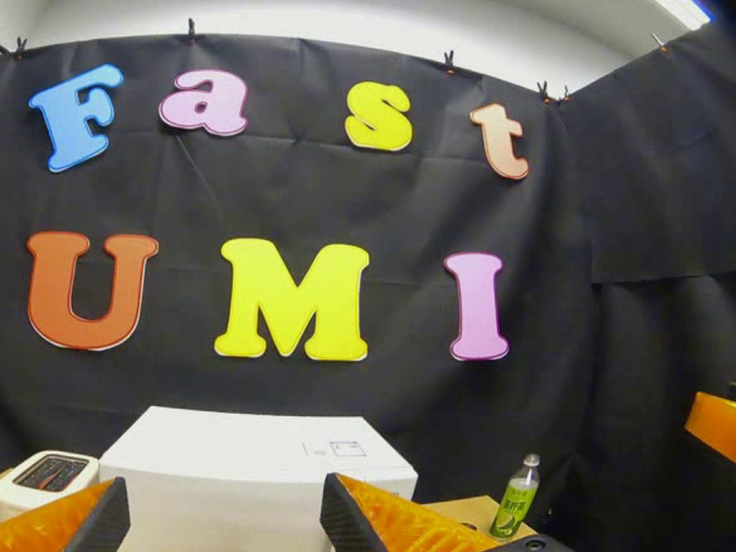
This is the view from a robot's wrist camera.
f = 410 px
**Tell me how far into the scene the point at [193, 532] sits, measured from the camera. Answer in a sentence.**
Relative to the camera, the point at [193, 532] sits at a depth of 35.5 centimeters.

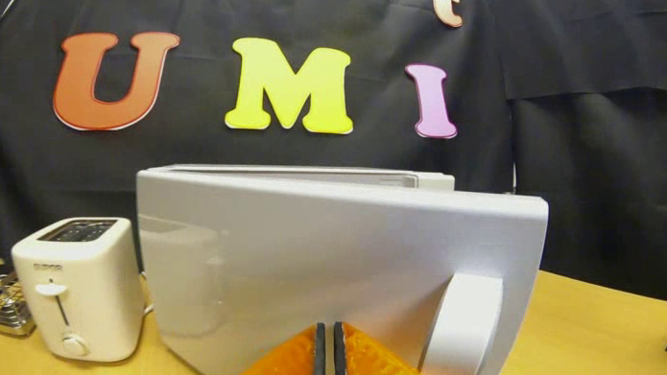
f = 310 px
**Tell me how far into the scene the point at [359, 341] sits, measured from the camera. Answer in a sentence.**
Relative to the camera, the point at [359, 341] sits at a depth of 12.2 centimeters.

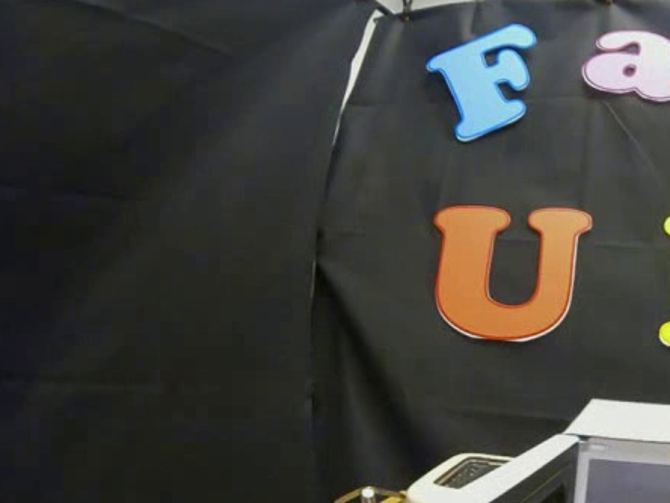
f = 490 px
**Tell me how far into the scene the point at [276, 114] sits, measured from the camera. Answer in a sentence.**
Relative to the camera, the point at [276, 114] sits at a depth of 101.5 centimeters.

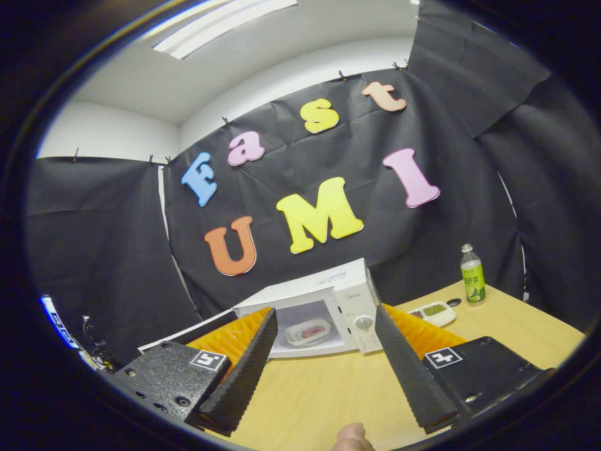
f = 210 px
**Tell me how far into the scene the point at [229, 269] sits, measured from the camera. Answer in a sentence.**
Relative to the camera, the point at [229, 269] sits at a depth of 97.7 centimeters.

